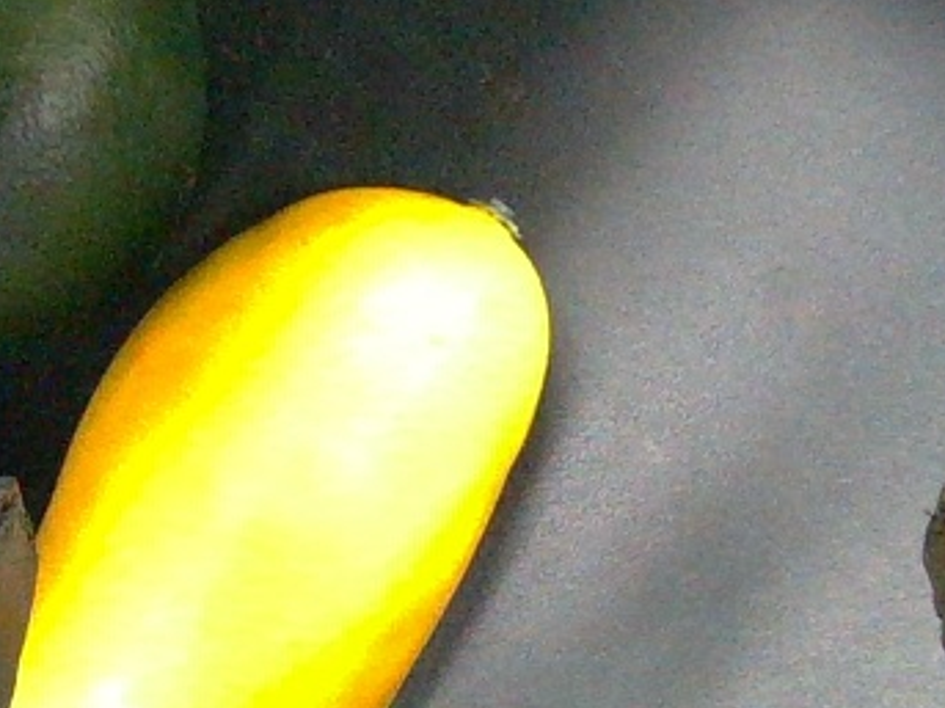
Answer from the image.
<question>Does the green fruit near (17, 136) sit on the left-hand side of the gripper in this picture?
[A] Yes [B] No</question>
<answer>A</answer>
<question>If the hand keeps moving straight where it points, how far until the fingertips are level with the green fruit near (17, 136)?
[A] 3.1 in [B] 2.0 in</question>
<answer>A</answer>
